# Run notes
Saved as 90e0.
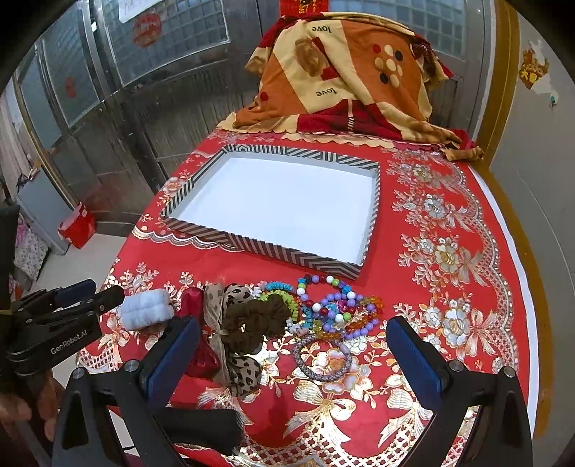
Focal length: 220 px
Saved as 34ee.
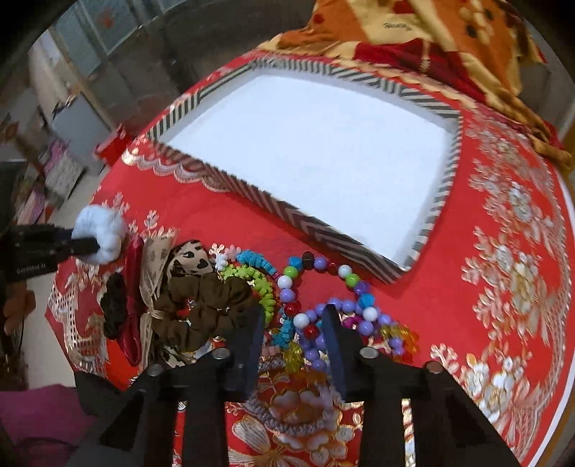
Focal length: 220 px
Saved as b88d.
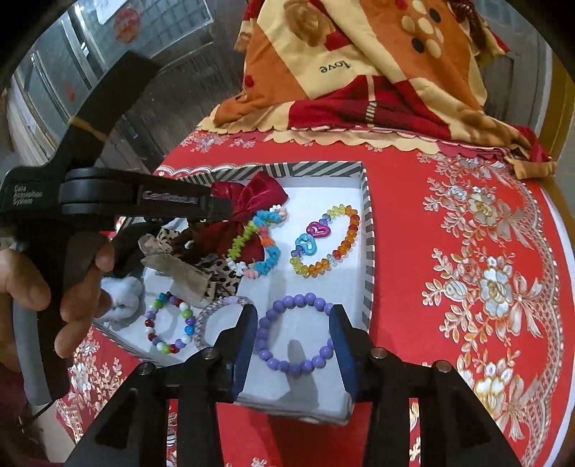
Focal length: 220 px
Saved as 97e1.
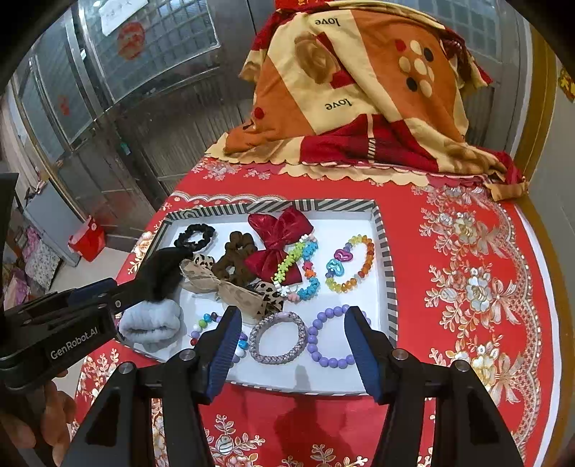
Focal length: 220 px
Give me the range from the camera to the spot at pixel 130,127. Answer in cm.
72.0 cm.
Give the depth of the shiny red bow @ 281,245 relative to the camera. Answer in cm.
27.4 cm.
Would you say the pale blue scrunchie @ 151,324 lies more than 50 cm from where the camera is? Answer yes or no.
No.
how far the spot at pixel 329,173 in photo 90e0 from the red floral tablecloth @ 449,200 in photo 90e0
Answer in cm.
24.4 cm.
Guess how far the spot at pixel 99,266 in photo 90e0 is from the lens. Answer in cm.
139.4 cm.
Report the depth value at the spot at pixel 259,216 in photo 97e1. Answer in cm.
28.1 cm.
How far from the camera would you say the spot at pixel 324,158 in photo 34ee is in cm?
19.1 cm.
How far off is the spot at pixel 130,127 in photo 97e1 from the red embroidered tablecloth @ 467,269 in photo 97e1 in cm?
127.6 cm.
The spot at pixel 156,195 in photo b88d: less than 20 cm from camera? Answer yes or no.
Yes.
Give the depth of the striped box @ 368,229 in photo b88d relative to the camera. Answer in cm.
16.9 cm.
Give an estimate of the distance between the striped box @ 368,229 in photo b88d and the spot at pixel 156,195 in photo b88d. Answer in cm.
15.0 cm.
